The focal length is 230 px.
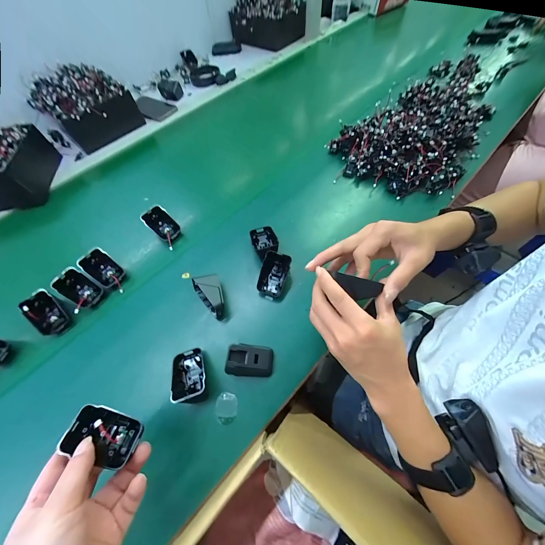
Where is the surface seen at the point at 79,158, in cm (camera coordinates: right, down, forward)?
(-50.3, -29.8, 60.4)

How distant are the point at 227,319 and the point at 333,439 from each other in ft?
0.78

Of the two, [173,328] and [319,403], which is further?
[319,403]

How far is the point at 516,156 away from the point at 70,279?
1096 mm

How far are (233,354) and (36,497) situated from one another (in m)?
0.20

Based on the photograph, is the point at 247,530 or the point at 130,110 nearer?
the point at 247,530

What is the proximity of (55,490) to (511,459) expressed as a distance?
1.296ft

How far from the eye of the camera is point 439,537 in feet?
0.87

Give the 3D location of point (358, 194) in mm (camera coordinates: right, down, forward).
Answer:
(178, -162, 480)

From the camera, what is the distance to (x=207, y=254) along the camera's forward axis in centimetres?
42.7

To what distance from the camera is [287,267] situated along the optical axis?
37.7cm

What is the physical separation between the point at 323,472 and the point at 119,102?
85.1 centimetres

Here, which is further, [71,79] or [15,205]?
[71,79]

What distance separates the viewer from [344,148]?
518mm

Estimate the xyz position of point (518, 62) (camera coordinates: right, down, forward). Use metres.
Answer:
(0.702, -0.599, 0.662)

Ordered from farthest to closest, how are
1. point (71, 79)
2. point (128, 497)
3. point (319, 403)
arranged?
1. point (71, 79)
2. point (319, 403)
3. point (128, 497)

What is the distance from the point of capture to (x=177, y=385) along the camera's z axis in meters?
0.31

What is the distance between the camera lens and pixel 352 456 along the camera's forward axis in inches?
12.87

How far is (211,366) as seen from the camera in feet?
1.12

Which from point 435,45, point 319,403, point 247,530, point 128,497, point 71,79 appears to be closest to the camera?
point 128,497

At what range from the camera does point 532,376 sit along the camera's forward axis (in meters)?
0.20

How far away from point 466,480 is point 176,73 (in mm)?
1258

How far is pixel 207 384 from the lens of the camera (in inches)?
13.00
